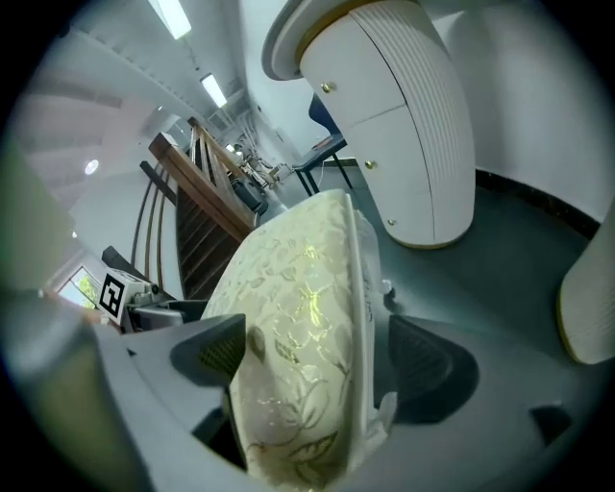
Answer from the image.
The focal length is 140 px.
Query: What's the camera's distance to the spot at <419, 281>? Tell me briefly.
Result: Around 42.5 centimeters.
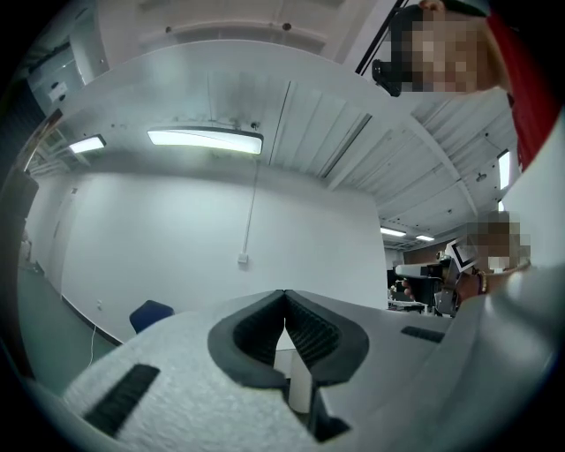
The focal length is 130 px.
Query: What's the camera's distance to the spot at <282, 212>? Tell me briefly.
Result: Around 155.5 centimeters.
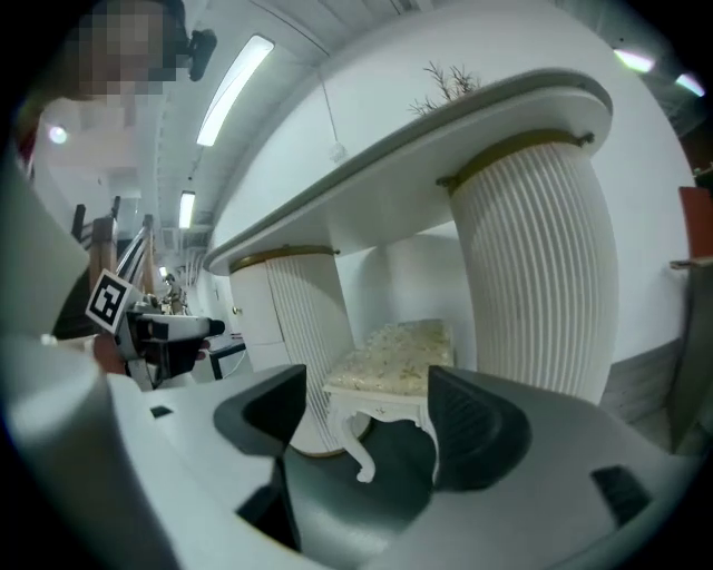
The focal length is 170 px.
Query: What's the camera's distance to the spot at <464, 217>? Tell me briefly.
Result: Around 23.8 centimeters.
